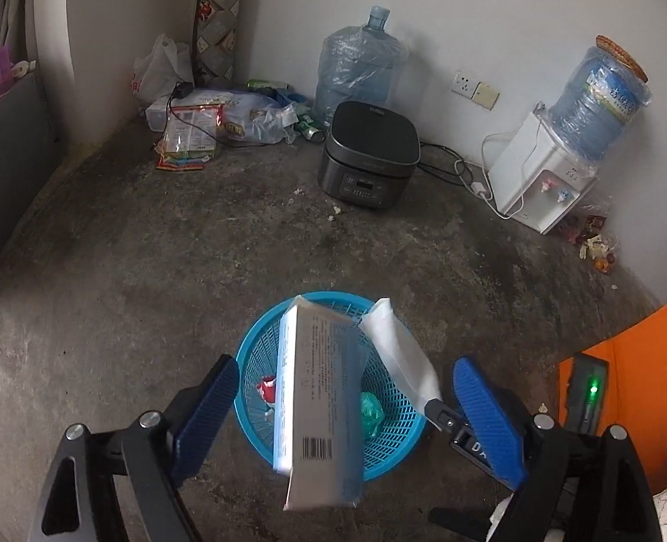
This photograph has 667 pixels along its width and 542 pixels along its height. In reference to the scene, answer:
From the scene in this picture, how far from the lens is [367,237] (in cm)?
75.5

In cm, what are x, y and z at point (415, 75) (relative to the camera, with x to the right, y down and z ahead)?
(29.0, -71.4, 88.1)

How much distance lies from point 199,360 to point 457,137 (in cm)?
116.2

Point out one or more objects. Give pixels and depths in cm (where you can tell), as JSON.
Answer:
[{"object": "spare water bottle", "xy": [360, 70]}, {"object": "white water dispenser", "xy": [544, 174]}, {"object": "crumpled green scrap", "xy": [372, 411], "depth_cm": 37.4}, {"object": "dark rice cooker", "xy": [367, 160], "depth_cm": 63.4}, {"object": "blue basket", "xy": [394, 445]}]

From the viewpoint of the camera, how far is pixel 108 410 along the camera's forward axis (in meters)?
0.41

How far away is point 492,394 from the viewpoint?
79 mm

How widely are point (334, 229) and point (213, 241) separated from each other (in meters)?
0.30

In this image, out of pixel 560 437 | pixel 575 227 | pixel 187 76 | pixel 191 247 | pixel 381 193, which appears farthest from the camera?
pixel 575 227

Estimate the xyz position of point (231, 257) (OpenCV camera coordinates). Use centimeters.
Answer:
(-23.0, -3.1, 64.3)

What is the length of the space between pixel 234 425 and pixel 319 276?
36.4 centimetres

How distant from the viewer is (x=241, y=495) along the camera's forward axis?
0.40 metres

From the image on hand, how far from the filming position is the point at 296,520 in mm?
391

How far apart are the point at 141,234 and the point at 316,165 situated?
536 mm

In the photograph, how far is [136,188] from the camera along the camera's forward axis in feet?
2.26

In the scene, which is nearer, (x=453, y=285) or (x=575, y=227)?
(x=453, y=285)

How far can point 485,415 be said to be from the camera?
0.08m

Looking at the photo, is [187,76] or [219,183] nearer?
[219,183]

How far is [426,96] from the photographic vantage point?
0.94 metres
